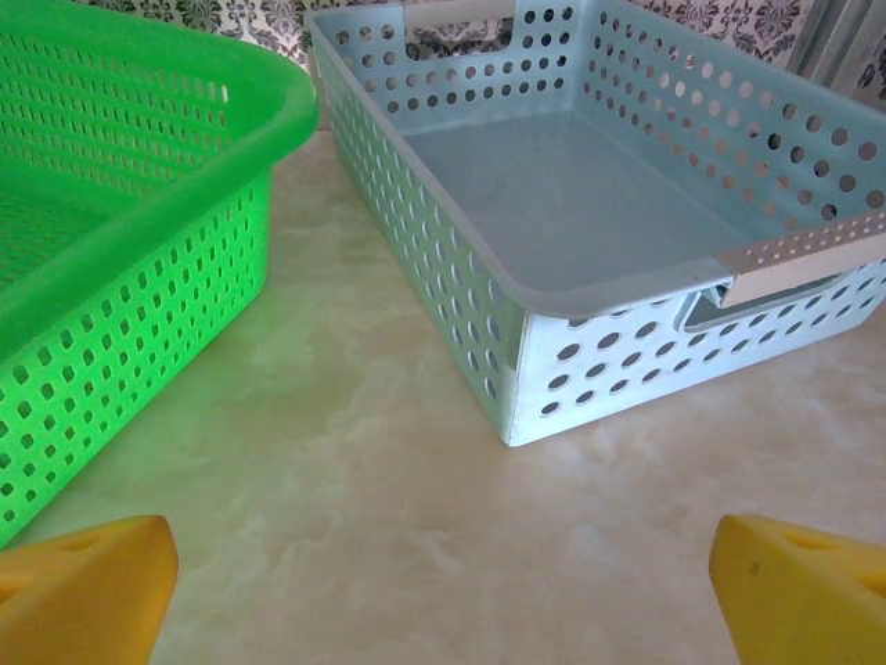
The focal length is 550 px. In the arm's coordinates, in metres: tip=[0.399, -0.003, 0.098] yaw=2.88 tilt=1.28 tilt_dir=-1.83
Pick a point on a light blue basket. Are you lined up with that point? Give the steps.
Light blue basket: at (626, 211)
Where the gripper would land if it went straight down: below the picture
Gap right in the picture ≈ 0.108 m
Gap up in the picture ≈ 0.241 m
Picture right, in the arm's axes = (cos(yaw), sin(yaw)) = (cos(2.88), sin(2.88)) = (-0.966, 0.259)
Picture up, in the arm's axes = (-sin(yaw), cos(yaw)) = (-0.259, -0.966)
Move = gap right × picture right + gap up × picture up = 0.108 × (-0.966, 0.259) + 0.241 × (-0.259, -0.966) = (-0.167, -0.205) m
Goal = tip + move = (0.399, -0.003) + (-0.167, -0.205) = (0.232, -0.208) m
Distance to move = √((-0.167)² + (-0.205)²) = 0.264 m
Lined up (within 0.02 m)? 0.264 ≥ 0.02, so no
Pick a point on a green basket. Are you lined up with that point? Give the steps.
Green basket: at (146, 130)
Where the gripper would land if it went straight down: below the picture
Gap right in the picture ≈ -0.152 m
Gap up in the picture ≈ 0.231 m
Picture right, in the arm's axes = (cos(yaw), sin(yaw)) = (cos(2.88), sin(2.88)) = (-0.966, 0.259)
Picture up, in the arm's axes = (-sin(yaw), cos(yaw)) = (-0.259, -0.966)
Move = gap right × picture right + gap up × picture up = -0.152 × (-0.966, 0.259) + 0.231 × (-0.259, -0.966) = (0.087, -0.263) m
Goal = tip + move = (0.399, -0.003) + (0.087, -0.263) = (0.486, -0.266) m
Distance to move = √(0.087² + (-0.263)²) = 0.277 m
Lined up (within 0.02 m)? 0.277 ≥ 0.02, so no
